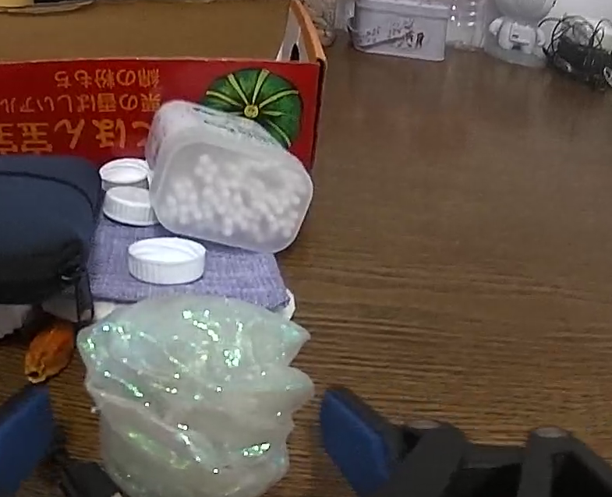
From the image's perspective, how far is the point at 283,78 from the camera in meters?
0.302

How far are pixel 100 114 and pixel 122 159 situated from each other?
31mm

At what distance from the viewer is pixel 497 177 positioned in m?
0.376

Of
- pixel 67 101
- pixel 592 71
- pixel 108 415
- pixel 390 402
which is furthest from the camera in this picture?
pixel 592 71

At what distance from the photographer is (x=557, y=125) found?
492mm

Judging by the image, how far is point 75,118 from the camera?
0.303m

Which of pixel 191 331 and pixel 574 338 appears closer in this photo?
pixel 191 331

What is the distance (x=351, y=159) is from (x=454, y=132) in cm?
11.4

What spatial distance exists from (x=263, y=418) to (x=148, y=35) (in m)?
0.449

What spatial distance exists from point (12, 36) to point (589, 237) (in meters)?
0.512

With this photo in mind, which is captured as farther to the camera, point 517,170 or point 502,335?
point 517,170

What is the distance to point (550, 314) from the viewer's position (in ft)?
0.836

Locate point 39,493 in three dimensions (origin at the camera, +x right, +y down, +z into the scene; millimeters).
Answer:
(-77, 74, 149)

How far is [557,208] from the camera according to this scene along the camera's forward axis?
348 mm

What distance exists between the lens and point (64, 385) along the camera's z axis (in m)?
0.187

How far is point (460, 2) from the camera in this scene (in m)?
0.673

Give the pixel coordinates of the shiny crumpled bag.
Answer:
(194,405)

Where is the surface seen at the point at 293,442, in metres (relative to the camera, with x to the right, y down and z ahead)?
(-0.003, 0.063, 0.181)
